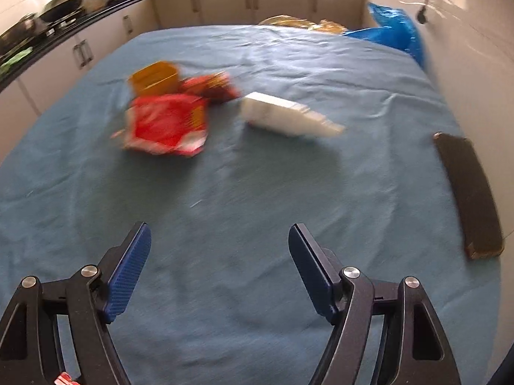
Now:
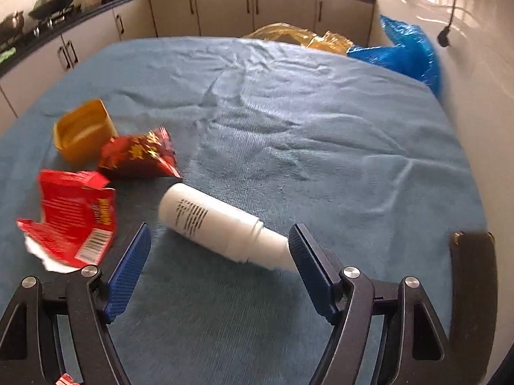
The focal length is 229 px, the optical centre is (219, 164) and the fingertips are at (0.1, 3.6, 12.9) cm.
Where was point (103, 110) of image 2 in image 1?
[170, 67]
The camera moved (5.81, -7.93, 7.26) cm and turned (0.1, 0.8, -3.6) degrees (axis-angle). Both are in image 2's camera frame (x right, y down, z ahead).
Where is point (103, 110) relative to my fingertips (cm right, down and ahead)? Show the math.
Match in image 1: (170, 67)
Lens distortion: too large to triangulate
Depth by eye ≈ 21.6 cm
Right of the camera ≈ -12.3 cm
Down from the camera ≈ -5.8 cm
From the fingertips = (right, down, depth) - fingertips = (-12.3, -5.8, 21.6) - (0.1, 3.6, 12.9) = (-12.4, -9.4, 8.7) cm
Between the fingers? no
